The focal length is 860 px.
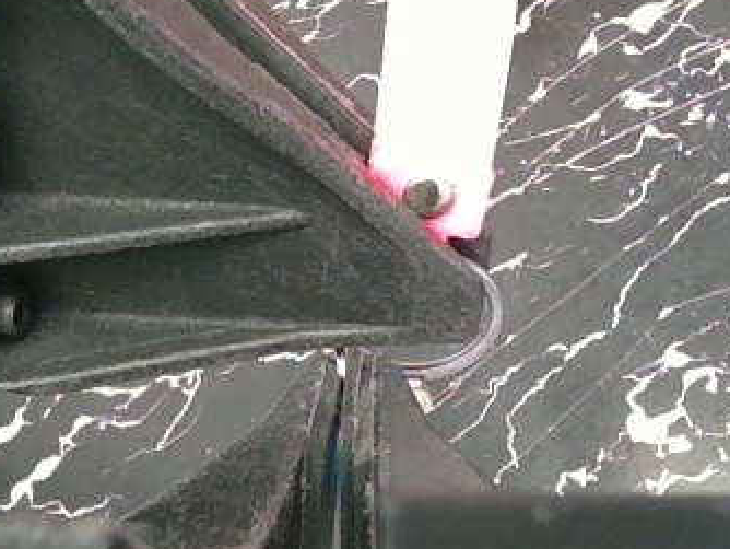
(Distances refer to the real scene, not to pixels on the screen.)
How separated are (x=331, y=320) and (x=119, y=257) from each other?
0.034 m

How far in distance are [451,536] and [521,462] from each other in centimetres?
31.3

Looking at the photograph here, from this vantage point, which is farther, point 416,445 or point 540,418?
point 540,418

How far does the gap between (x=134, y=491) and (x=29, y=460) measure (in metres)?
0.065

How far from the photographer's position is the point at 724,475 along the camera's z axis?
0.306 meters

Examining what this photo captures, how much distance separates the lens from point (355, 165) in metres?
0.128

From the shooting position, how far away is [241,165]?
123mm

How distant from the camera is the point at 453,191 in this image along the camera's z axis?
0.136 m

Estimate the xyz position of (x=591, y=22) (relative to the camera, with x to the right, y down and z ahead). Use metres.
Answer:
(0.111, -0.123, 0.416)

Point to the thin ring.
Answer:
(495,316)

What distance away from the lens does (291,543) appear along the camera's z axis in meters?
0.067

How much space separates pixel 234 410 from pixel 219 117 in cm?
28.6

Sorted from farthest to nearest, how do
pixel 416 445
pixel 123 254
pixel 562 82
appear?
pixel 562 82
pixel 123 254
pixel 416 445

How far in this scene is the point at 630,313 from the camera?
34.5 cm

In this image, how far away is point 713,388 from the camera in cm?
32.1

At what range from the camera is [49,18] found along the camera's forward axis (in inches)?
4.36

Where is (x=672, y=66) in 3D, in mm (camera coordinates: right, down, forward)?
(141, -95, 389)
